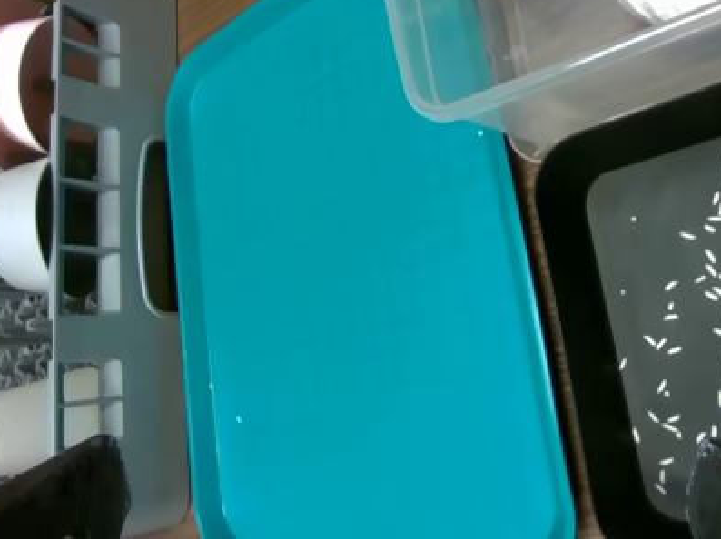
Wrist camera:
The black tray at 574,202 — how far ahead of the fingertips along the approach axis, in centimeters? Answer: 20.6
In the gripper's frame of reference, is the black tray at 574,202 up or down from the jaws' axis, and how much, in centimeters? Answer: 2.7 down
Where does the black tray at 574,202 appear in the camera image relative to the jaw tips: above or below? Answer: above
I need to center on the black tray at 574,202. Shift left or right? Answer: right
